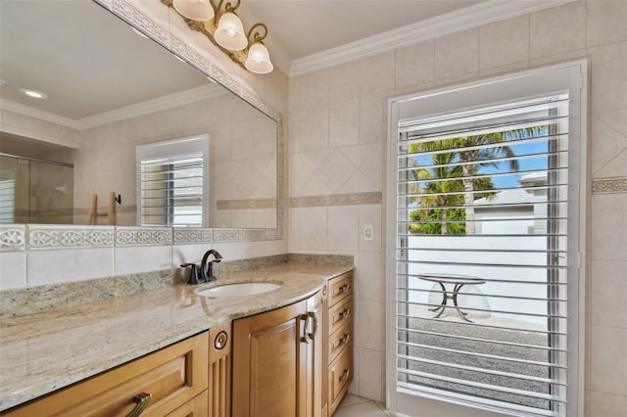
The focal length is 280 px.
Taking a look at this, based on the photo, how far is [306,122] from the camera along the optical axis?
7.24 ft

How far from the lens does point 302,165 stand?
86.7 inches

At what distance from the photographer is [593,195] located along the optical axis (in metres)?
1.44

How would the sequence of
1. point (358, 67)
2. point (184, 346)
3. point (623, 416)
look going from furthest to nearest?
point (358, 67), point (623, 416), point (184, 346)

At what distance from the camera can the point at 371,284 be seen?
1.93m

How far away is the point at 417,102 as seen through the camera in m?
1.82

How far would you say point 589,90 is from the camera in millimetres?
1463

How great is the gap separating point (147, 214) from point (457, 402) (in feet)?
6.33

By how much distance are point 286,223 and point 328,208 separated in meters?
0.37

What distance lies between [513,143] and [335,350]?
154 centimetres

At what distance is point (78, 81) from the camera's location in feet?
3.34

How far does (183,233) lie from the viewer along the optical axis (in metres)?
1.38

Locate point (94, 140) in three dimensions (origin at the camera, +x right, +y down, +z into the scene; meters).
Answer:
(-0.82, -0.26, 1.07)

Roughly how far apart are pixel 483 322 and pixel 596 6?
1787 mm

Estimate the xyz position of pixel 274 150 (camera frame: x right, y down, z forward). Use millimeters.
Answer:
(-288, -434, 2111)

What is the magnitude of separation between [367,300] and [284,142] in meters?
1.32

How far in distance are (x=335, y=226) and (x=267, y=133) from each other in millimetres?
825

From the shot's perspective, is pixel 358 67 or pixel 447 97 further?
pixel 358 67

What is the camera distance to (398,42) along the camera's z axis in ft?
6.27

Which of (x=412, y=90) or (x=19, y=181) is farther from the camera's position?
(x=412, y=90)

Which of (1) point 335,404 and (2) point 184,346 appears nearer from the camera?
(2) point 184,346

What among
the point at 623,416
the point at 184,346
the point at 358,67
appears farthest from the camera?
the point at 358,67

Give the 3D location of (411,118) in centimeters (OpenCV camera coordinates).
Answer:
(63, -58, 182)
